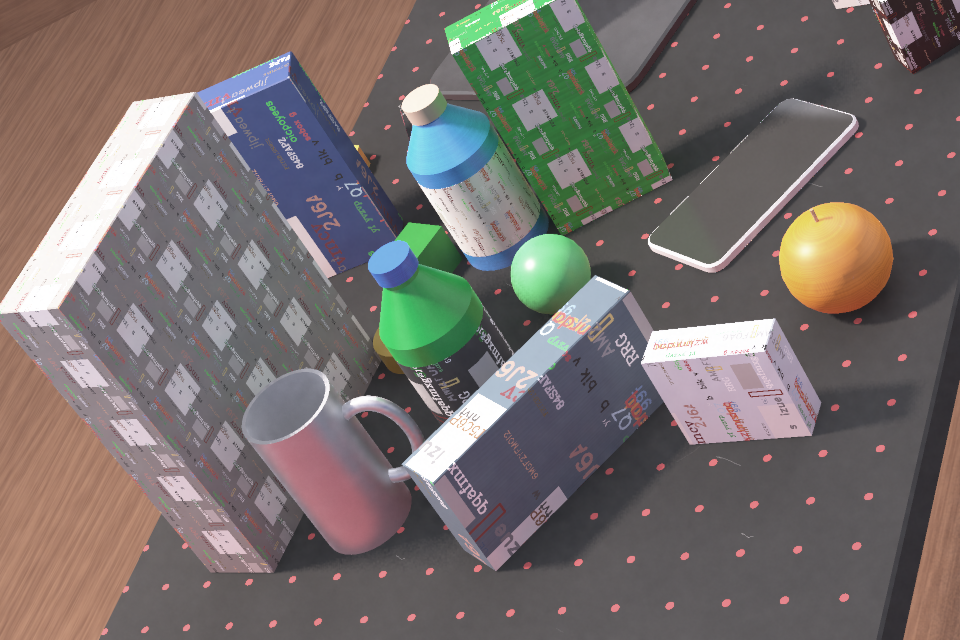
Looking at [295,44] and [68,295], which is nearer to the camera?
[68,295]

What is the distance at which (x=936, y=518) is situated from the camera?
2377mm

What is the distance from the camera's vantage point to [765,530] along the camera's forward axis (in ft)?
4.37

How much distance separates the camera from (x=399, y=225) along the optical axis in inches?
68.60

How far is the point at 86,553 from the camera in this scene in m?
3.05

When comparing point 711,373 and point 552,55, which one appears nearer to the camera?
point 711,373

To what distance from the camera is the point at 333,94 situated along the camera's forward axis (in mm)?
3633

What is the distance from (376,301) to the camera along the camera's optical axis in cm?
169.4

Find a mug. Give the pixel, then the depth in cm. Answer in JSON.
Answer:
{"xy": [332, 458], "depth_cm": 144.3}

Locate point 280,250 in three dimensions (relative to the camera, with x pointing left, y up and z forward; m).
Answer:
(0.139, 0.049, 1.548)

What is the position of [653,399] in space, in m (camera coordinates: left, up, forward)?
(-0.114, -0.052, 1.451)

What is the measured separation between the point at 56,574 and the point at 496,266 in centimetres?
157.1

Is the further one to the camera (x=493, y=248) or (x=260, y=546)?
(x=493, y=248)

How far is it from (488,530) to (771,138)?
38.4 cm

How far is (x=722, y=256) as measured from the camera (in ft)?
5.00

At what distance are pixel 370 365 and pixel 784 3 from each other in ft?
1.42

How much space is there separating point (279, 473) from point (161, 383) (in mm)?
97

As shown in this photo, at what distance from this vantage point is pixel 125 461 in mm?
1479
